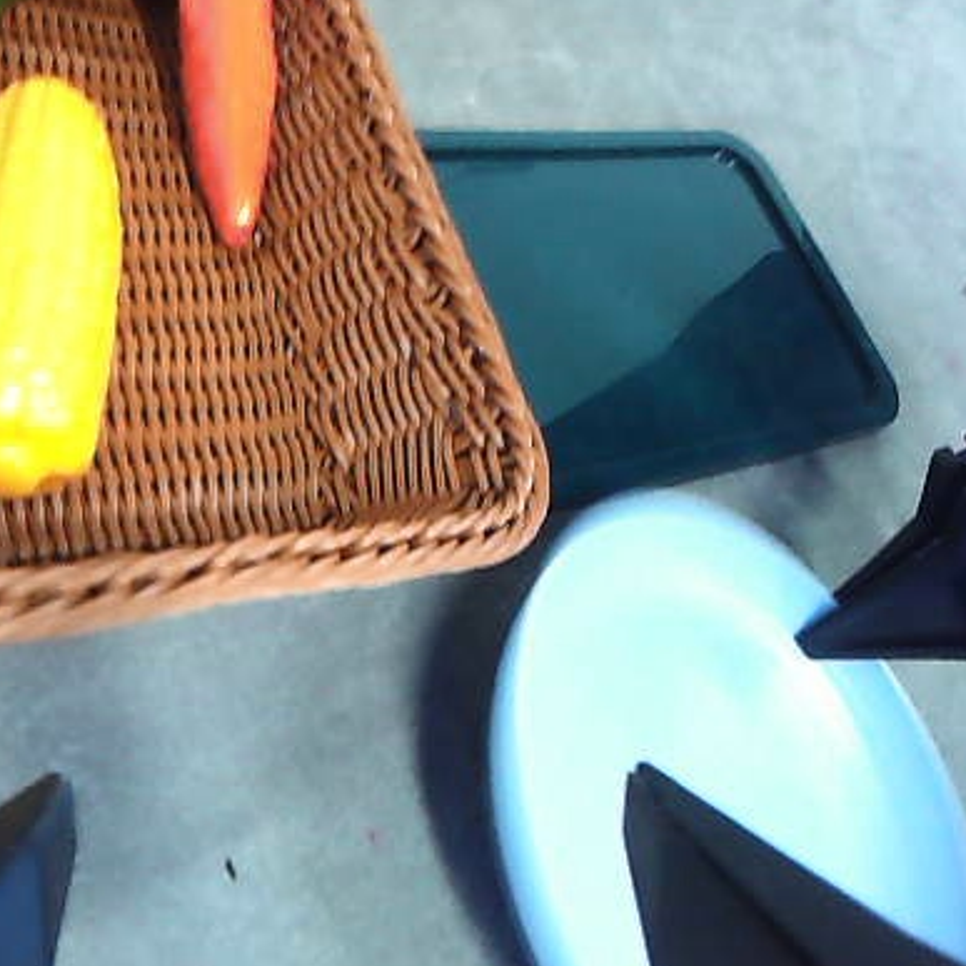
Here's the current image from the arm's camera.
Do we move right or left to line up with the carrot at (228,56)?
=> left
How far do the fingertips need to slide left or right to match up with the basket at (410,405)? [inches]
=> 0.6 in to the right
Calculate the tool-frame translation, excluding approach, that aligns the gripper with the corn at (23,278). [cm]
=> 8.3 cm to the left, 3.0 cm up
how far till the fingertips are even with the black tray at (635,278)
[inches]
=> 15.1 in
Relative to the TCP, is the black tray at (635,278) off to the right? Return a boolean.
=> true
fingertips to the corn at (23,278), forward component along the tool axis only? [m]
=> 0.181 m
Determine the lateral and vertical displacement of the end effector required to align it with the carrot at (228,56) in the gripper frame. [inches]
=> 1.6 in to the left, 3.4 in up
